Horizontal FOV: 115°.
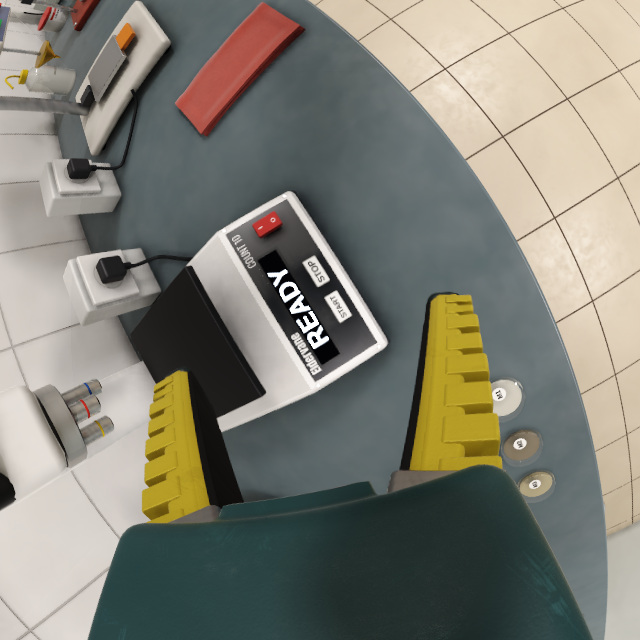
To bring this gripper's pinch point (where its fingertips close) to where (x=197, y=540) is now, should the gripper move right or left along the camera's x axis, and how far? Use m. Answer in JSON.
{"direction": "left", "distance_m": 0.018}

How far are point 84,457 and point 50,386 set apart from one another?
0.061m

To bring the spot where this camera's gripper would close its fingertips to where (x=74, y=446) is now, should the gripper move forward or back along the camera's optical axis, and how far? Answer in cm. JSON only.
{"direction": "forward", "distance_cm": 3.1}

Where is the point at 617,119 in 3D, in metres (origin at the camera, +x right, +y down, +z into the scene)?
(1.075, -0.724, 0.611)

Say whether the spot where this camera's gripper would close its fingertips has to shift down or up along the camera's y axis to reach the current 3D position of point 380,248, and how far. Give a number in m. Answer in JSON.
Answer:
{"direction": "up", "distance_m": 0.093}

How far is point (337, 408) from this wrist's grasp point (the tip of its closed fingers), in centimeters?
28.0

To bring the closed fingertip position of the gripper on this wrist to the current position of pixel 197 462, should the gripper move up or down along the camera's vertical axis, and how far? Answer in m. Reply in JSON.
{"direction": "down", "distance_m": 0.023}

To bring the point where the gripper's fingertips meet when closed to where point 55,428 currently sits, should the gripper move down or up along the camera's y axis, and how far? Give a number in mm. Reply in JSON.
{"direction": "down", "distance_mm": 59}

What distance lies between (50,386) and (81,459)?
61 mm

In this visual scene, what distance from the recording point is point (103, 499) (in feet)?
1.259

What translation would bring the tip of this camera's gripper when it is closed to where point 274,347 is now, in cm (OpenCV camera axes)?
(-4.3, 1.1, 18.2)

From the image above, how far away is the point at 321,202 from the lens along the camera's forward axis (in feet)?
1.109

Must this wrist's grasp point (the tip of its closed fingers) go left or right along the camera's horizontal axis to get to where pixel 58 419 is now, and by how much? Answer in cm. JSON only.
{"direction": "left", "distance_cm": 18.2}

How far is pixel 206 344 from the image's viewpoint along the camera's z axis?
0.937ft

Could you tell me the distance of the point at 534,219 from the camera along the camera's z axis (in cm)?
88.0

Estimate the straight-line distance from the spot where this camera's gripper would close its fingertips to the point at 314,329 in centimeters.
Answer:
17.8

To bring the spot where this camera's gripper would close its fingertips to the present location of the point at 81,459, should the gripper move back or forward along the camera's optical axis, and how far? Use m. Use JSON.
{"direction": "forward", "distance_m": 0.042}

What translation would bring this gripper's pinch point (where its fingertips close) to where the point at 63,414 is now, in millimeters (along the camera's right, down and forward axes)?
(-181, 51, 30)

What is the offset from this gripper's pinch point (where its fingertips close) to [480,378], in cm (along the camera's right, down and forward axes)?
(4.7, -0.2, -6.2)

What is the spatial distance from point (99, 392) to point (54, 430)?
0.075 metres
